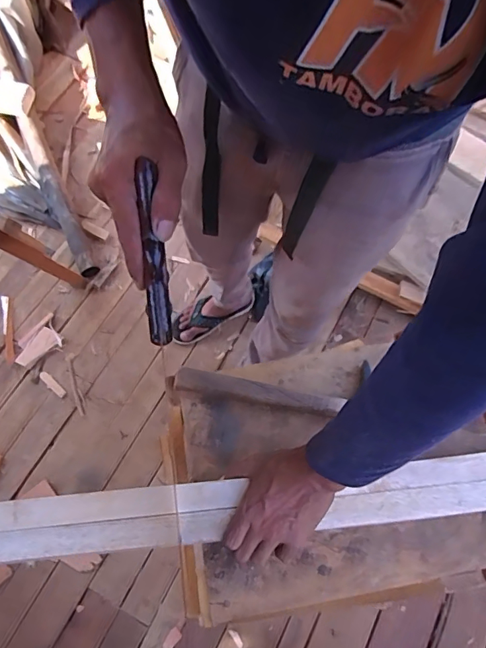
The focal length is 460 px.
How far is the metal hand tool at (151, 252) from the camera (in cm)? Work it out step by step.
Opposite edges: (145, 158), (162, 347)
Actual size parallel to the image plane ~ 15.0 cm
Size in the image = sqrt((162 - 145)**2 + (347 - 158)**2) = 190 px
Depth = focal length * actual size / size in the image = 460 * 15.0 / 190 = 36.3 cm
